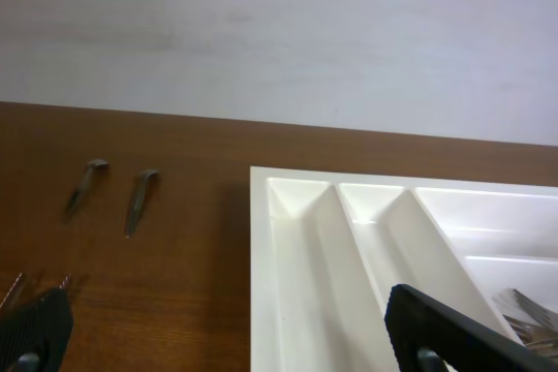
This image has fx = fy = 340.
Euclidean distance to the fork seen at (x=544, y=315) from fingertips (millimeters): 339
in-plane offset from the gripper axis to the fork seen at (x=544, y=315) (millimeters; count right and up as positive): [269, -153]
